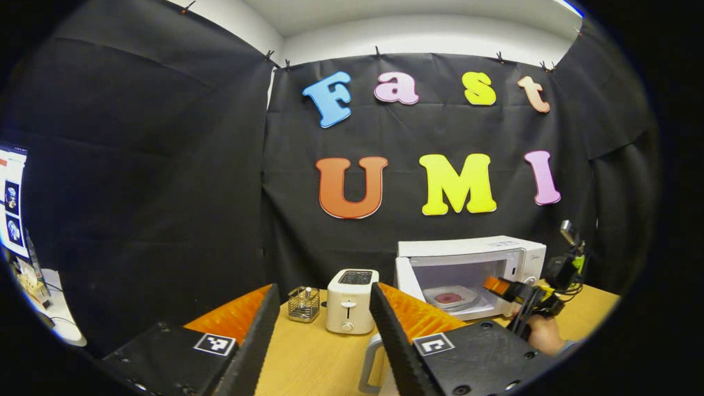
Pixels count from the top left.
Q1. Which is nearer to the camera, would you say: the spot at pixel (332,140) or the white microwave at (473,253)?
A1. The white microwave at (473,253)

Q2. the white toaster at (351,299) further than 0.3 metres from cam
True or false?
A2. True

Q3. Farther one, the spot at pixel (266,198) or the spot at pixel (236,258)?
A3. The spot at pixel (266,198)

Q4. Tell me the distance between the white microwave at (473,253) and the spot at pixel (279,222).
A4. 0.797 metres

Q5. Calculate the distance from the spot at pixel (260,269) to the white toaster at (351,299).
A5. 0.618 metres

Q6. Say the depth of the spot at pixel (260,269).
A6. 0.906 metres

